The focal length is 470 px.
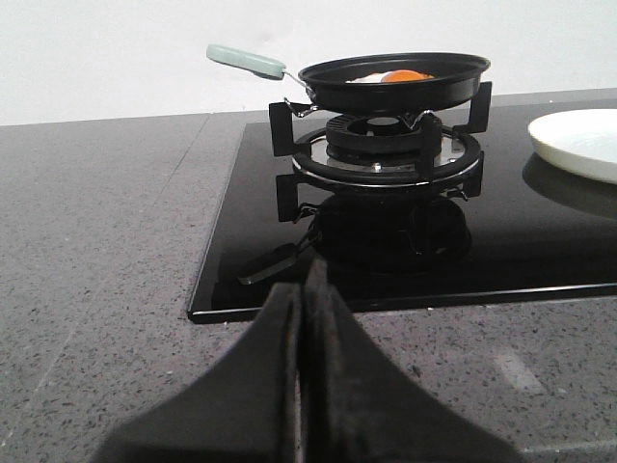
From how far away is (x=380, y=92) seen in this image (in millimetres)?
353

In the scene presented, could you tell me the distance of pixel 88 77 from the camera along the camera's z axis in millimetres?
683

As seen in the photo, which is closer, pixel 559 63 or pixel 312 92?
pixel 312 92

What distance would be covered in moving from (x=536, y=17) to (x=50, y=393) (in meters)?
0.73

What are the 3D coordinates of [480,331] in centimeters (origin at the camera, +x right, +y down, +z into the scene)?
(8.3, 5.9, 23.0)

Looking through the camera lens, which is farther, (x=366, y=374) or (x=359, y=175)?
(x=359, y=175)

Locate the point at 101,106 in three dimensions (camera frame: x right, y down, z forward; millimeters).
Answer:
(-306, -153, 702)

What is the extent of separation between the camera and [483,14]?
673 millimetres

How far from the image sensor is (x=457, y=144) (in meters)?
0.46

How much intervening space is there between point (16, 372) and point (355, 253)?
0.19 metres

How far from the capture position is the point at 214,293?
266 mm

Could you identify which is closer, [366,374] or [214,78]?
[366,374]

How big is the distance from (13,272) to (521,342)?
0.30 m

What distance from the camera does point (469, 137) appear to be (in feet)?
1.55

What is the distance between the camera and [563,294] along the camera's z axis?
9.91 inches

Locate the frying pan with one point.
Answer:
(395,82)

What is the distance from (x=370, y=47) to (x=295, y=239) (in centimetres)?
45.6

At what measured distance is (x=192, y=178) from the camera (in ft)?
1.49
